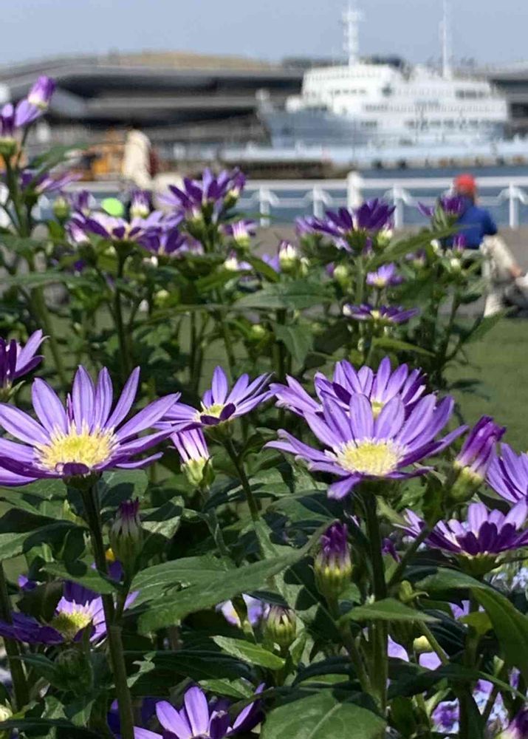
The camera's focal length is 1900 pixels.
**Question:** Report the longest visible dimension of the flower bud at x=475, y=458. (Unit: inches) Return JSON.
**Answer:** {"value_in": 1.2}

